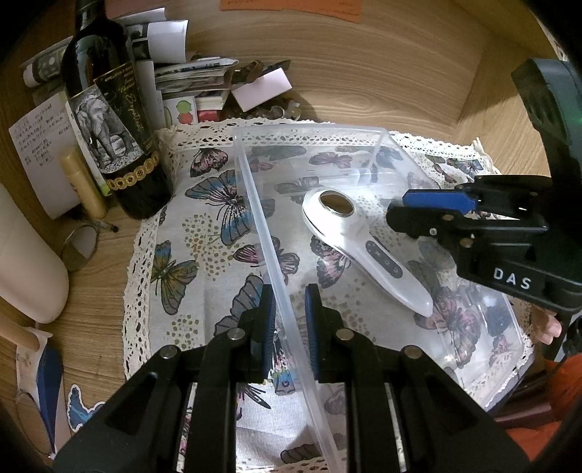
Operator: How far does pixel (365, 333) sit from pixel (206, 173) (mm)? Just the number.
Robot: 234
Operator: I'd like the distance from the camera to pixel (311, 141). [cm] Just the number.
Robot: 19.8
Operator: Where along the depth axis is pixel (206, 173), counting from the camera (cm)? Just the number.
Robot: 24.3
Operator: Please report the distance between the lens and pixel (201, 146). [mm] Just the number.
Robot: 241
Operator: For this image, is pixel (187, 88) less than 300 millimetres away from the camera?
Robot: Yes.
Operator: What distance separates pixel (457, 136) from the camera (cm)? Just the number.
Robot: 39.5
